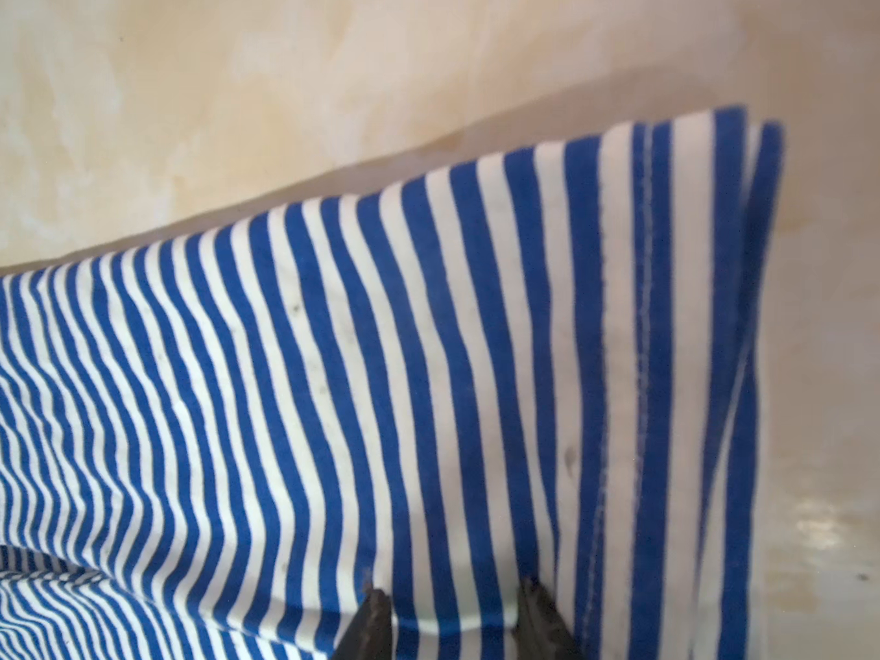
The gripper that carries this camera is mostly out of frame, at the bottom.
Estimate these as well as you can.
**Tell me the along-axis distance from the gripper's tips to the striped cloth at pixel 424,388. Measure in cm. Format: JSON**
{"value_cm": 1.6}

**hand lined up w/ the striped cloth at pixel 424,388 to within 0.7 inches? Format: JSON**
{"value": false}

